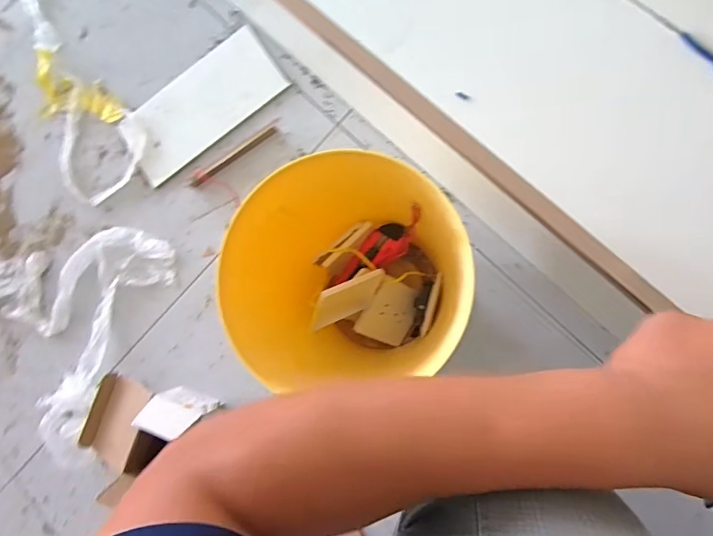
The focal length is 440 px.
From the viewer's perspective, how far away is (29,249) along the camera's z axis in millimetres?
782

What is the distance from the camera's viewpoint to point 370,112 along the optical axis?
0.675 m

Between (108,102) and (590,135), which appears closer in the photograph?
(590,135)

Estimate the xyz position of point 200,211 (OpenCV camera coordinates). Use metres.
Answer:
(-0.255, -0.093, 0.722)

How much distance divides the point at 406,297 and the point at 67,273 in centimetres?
57.4

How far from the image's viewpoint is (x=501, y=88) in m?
0.471

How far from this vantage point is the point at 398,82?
476mm

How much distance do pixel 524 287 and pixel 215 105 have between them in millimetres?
561

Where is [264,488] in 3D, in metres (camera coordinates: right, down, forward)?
(-0.045, 0.107, 0.214)

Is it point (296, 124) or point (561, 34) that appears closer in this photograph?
point (561, 34)

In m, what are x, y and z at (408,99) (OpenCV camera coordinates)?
(0.056, -0.181, 0.474)

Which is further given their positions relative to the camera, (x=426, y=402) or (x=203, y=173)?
(x=203, y=173)

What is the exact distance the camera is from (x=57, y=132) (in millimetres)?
789

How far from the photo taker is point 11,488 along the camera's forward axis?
0.743m

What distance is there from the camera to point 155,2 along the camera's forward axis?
756 millimetres

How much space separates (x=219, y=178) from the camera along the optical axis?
724mm

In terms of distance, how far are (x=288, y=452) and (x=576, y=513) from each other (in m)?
0.150

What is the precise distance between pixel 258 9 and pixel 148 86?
229 mm

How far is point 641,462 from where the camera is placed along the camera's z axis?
215 mm

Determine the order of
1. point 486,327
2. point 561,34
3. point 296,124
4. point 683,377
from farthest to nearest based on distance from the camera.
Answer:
point 296,124 → point 486,327 → point 561,34 → point 683,377

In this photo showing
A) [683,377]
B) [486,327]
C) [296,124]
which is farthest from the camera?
[296,124]

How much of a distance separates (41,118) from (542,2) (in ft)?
2.731

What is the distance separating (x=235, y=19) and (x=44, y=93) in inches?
14.63
